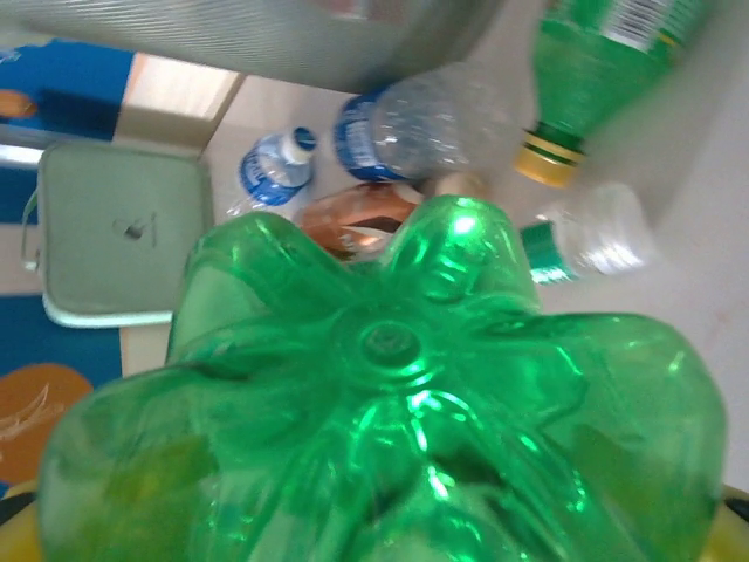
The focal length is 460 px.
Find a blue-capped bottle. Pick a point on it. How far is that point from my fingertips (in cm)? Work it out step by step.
Where the fingertips would meet: pixel (378, 445), depth: about 9.4 cm
Blue-capped bottle: pixel (276, 169), depth: about 44.6 cm
Ahead = object depth - fingertip depth = 44.6 - 9.4 = 35.2 cm
Right of the fingertips: about -9.4 cm
Down from the fingertips: about -14.2 cm
Distance = sqrt(ahead^2 + right^2 + down^2) = sqrt(35.2^2 + (-9.4)^2 + (-14.2)^2) = 39.1 cm
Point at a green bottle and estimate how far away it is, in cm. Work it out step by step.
Pixel: (602, 53)
Opposite edges: (541, 22), (629, 101)
Apparent size = sqrt((629 - 541)^2 + (101 - 22)^2) = 118 px
True size: about 5.2 cm
Depth = focal length * true size / apparent size = 460 * 5.2 / 118 = 20.3 cm
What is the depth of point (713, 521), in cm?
5.8
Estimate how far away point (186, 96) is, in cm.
69.7
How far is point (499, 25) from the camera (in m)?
0.289
